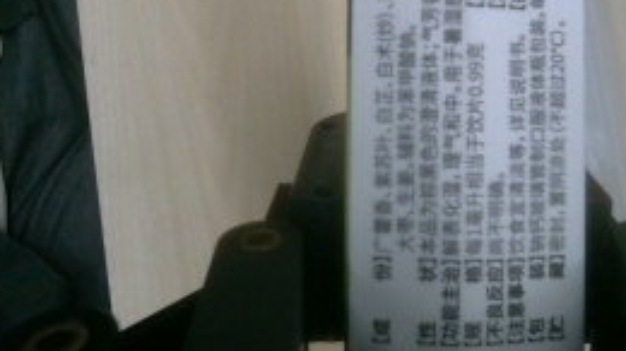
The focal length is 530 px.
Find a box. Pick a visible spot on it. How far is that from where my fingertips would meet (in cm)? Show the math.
Where the fingertips would meet: at (418, 148), depth: about 11.2 cm
Box: at (465, 70), depth: about 6.8 cm
Forward = object depth - fingertip depth = 6.8 - 11.2 = -4.4 cm
Right of the fingertips: about 0.3 cm
Down from the fingertips: about -1.3 cm
Distance = sqrt(forward^2 + right^2 + down^2) = sqrt((-4.4)^2 + 0.3^2 + (-1.3)^2) = 4.6 cm
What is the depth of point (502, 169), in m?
0.069
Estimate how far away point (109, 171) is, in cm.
26.2
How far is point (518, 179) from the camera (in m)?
0.069
